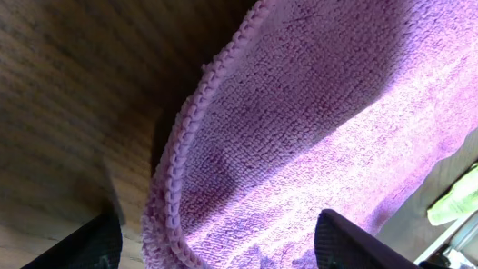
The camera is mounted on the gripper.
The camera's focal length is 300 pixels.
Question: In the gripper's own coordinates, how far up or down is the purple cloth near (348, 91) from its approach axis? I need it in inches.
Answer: Up 1.5 in

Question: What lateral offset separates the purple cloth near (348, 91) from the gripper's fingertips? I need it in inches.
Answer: Right 1.9 in

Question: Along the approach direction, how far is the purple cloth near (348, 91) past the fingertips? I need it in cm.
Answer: 2.4 cm

